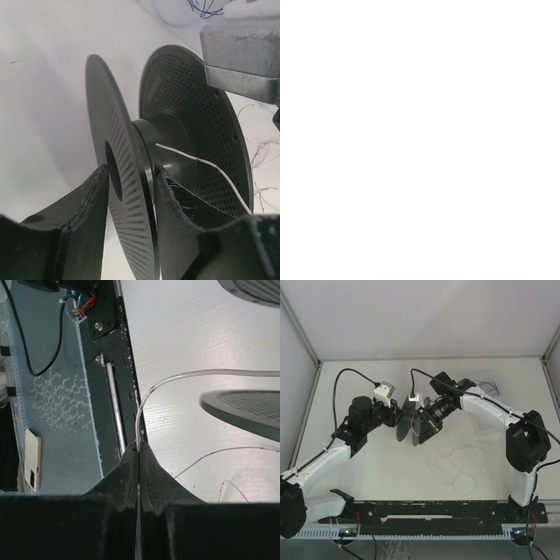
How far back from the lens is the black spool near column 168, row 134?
191 mm
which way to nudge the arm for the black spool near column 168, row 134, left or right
right
